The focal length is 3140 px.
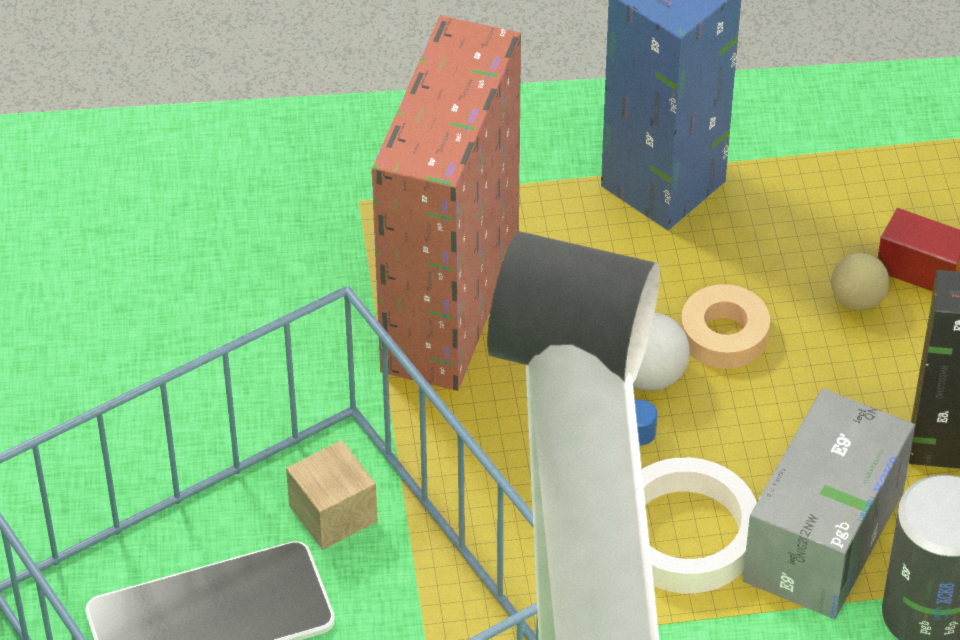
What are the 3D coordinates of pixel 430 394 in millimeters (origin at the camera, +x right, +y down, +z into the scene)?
(-33, 50, 2108)

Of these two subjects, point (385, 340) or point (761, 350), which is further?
point (761, 350)

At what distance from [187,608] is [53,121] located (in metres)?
0.486

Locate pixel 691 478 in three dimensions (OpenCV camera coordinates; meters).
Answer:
(0.150, 0.112, 2.219)

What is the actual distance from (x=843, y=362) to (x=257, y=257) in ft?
1.468

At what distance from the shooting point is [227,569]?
7.151 feet

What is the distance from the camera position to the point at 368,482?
218.1 cm

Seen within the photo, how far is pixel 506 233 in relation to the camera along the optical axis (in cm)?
232.9

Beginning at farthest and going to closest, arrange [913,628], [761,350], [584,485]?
[761,350], [913,628], [584,485]

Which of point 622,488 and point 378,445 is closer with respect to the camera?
point 622,488

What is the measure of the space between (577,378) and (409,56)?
2027 mm

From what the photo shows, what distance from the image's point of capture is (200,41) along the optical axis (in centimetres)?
350.3

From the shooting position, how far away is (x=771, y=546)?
84.01 inches

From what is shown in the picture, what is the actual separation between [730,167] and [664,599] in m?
0.410

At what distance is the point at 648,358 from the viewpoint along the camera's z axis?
7.376 feet

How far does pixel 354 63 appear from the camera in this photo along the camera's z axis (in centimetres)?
348.1

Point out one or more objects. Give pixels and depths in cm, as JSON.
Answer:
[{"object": "box", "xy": [448, 197], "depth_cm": 212.8}, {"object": "ball", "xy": [860, 281], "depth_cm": 230.6}]

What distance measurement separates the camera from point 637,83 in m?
2.299
